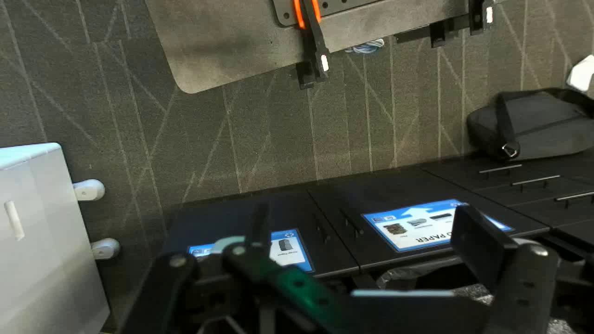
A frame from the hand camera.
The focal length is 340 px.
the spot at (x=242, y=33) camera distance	42.0 centimetres
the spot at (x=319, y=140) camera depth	130.8 centimetres
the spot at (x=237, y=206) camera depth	118.3 centimetres
